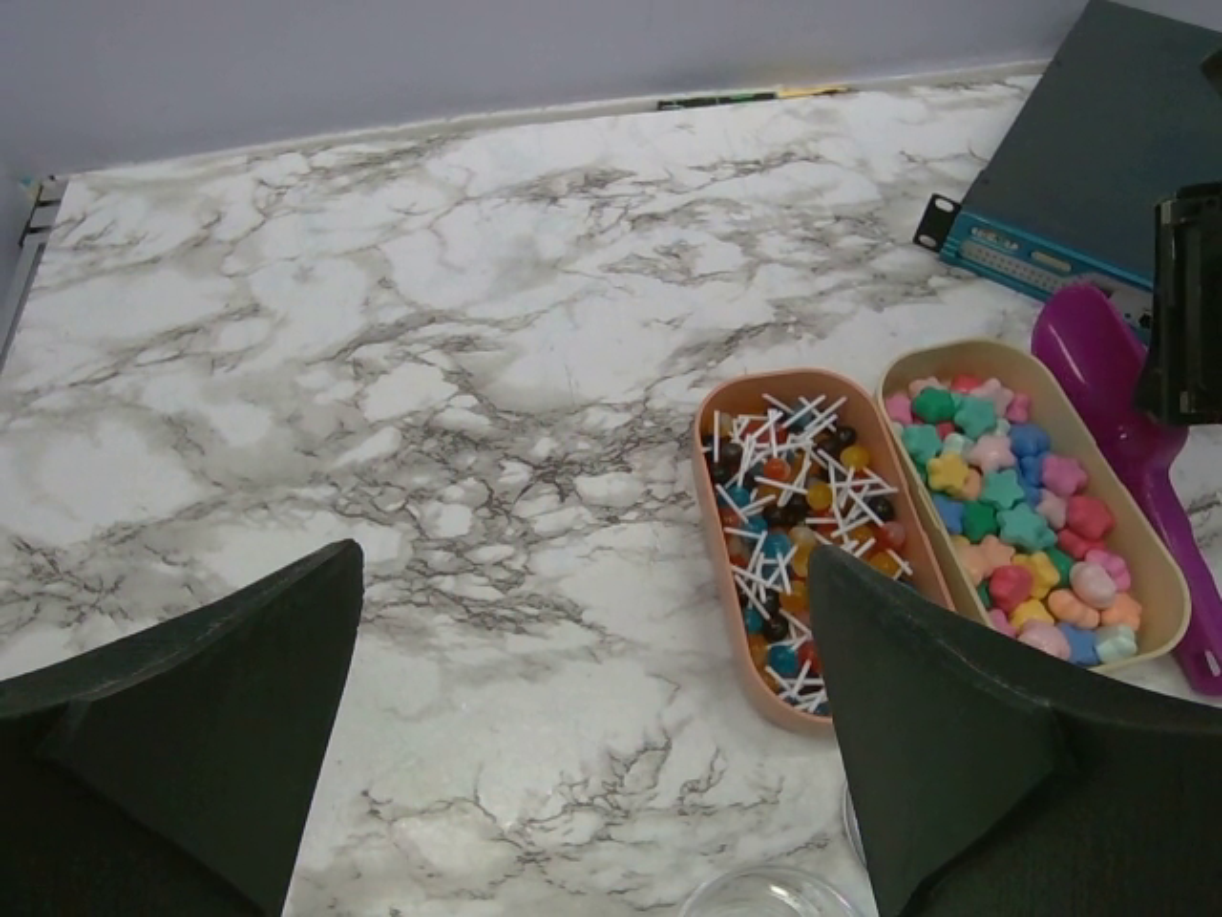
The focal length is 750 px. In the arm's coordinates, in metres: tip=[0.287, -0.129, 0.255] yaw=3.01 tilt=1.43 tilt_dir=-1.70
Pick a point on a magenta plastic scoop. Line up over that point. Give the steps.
Magenta plastic scoop: pixel (1083, 342)
Spot straight below the gripper: (613, 775)
Gap right in the picture: about 0.265 m
Gap up in the picture: about 0.216 m
Picture right, in the arm's axes = (cos(yaw), sin(yaw)) = (cos(3.01), sin(3.01)) = (-0.991, 0.131)
Picture up, in the arm's axes = (-sin(yaw), cos(yaw)) = (-0.131, -0.991)
Move = gap right * picture right + gap up * picture up = 0.265 * (-0.991, 0.131) + 0.216 * (-0.131, -0.991) = (-0.291, -0.179) m
Target = tip + move = (0.287, -0.129) + (-0.291, -0.179) = (-0.004, -0.308) m
Distance to move = sqrt((-0.291)^2 + (-0.179)^2) = 0.342 m
Lined up before moving (within 0.02 m)? 0.342 >= 0.02, so no
